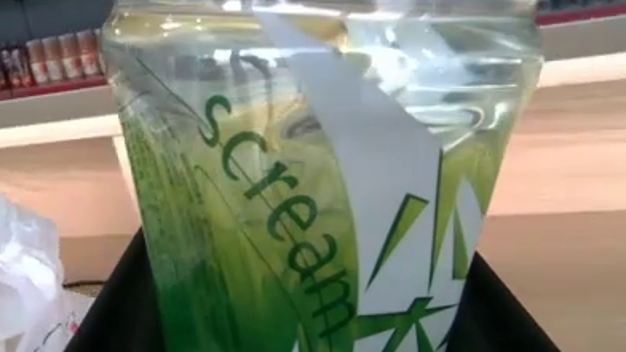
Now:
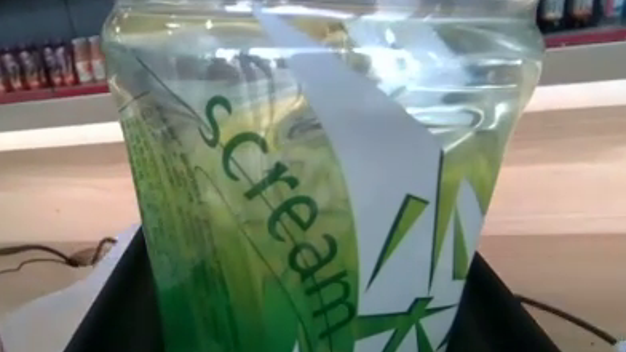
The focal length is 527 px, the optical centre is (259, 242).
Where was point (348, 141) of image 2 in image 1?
moved
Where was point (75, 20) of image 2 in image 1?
[31, 22]
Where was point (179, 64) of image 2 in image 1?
moved
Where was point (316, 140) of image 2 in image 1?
moved
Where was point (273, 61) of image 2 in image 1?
moved
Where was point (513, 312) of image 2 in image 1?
on the gripper
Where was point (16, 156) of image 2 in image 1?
out of view
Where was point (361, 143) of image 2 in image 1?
moved
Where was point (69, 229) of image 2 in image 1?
out of view
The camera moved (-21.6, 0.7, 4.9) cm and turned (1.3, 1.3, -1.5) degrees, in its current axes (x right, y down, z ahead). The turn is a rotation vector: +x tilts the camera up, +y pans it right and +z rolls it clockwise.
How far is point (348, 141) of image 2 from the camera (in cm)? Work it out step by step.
Match in image 1: it moved, so can't triangulate
Estimated depth ≈ 6.9 cm
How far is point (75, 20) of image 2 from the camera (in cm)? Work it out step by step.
Match in image 1: (31, 22)
Lens distortion: small
Without the rotation = (31, 22) rotated by (-1.3, -1.3, 1.5) degrees = (25, 28)
Disparity in x = 25 - 75 = -50 px
Pixels from centre = 25 - 259 = -234 px
Depth = (focal length · move right - pixels from centre · move ahead) / disparity = (527 · (-21.6) - (-234) · 4.9) / (-50) = (-11383.2 - (-1146.6)) / (-50) = -10236.6 / (-50) = 204.7 cm
